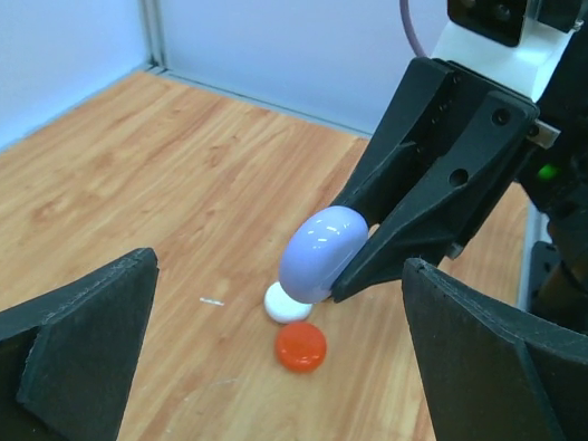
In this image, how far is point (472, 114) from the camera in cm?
22.0

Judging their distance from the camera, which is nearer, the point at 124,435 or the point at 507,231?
the point at 124,435

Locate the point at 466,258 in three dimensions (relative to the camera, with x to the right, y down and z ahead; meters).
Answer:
(0.207, 0.045, 0.529)

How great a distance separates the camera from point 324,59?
749 millimetres

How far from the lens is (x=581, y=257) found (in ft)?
1.25

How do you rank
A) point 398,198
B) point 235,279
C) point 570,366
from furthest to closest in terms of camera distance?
point 235,279 > point 398,198 > point 570,366

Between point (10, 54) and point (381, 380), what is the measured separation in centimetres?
65.7

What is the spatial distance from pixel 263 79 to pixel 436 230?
2.196 feet

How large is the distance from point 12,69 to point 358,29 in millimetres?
530

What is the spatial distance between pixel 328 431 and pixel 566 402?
34.7 centimetres

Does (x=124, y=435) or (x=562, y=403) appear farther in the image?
(x=124, y=435)

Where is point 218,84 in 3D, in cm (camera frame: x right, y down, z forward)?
(-15.5, -27.8, 87.6)

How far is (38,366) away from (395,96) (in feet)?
0.66

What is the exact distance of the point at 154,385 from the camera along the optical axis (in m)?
0.39

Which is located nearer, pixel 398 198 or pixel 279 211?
pixel 398 198

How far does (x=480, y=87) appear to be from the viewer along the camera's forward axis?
8.46 inches

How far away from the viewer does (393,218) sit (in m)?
0.21

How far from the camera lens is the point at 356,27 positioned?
69.2cm

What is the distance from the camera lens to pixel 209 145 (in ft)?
2.16

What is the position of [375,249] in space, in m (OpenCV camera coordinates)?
(0.037, 0.013, 0.202)

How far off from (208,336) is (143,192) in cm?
23.8

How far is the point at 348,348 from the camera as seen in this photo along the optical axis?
1.419ft

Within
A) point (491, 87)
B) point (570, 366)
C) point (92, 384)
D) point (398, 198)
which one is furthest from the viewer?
point (398, 198)
